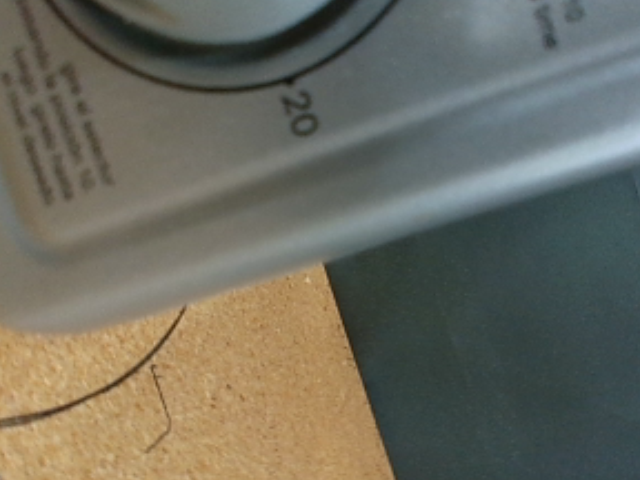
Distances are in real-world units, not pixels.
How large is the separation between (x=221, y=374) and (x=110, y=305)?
0.211 metres

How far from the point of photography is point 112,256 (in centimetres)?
7.1

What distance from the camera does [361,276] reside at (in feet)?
1.462

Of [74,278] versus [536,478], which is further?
[536,478]

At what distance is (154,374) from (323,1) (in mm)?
193

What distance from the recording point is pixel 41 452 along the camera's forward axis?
17.8 centimetres

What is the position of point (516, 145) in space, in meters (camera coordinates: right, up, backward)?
(0.018, 0.009, -0.062)

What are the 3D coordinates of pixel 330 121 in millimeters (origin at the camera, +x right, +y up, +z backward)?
(1, 11, -65)

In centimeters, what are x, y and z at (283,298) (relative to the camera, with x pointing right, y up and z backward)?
(-2.0, -3.2, -36.5)

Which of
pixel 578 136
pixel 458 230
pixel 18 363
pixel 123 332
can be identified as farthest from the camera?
pixel 458 230

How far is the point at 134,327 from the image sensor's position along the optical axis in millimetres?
231

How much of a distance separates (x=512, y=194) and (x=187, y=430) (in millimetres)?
204

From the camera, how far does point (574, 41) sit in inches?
2.39

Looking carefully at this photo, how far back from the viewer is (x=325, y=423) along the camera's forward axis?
0.370 m

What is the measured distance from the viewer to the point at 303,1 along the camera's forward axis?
0.205 ft

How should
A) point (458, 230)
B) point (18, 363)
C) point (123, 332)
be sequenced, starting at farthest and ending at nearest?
point (458, 230)
point (123, 332)
point (18, 363)

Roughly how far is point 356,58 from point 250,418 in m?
0.247

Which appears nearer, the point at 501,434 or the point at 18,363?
the point at 18,363

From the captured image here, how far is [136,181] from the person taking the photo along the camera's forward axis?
6.9 centimetres

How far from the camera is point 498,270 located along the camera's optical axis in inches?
16.47

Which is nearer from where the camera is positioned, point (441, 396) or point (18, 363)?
point (18, 363)

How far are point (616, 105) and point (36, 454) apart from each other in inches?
6.57
